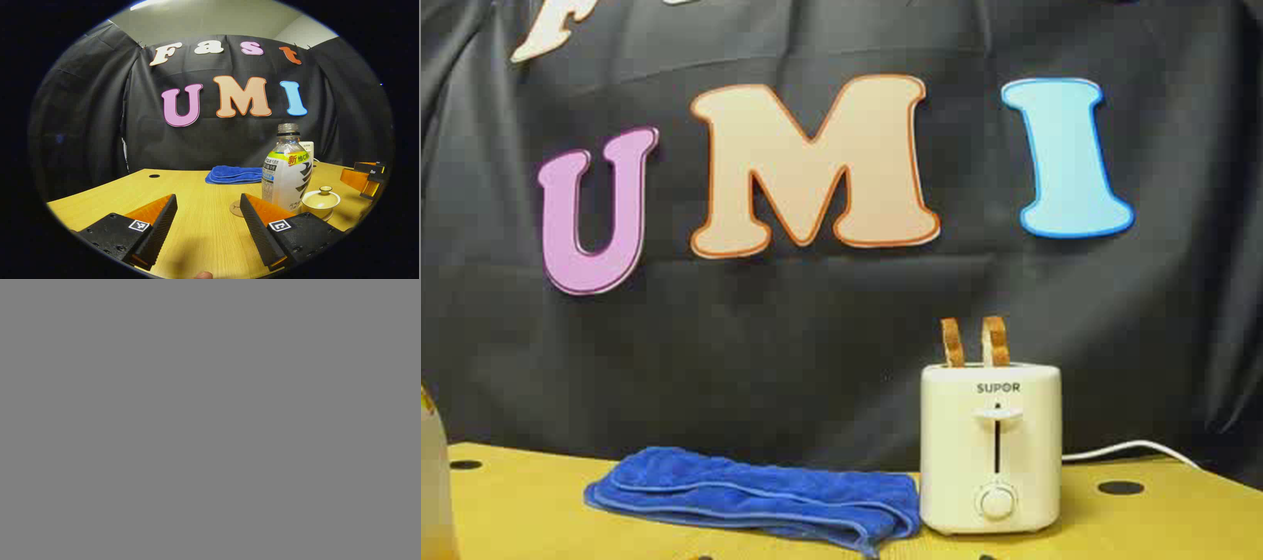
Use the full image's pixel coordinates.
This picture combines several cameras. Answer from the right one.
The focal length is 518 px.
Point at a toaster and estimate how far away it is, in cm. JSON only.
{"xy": [992, 449], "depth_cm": 40.5}
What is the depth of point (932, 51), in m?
0.771
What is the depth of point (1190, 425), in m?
0.611
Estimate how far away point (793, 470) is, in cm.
53.6
